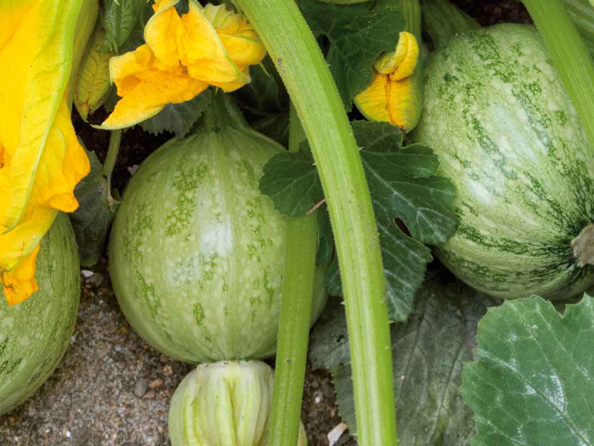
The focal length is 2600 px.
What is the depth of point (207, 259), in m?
1.054
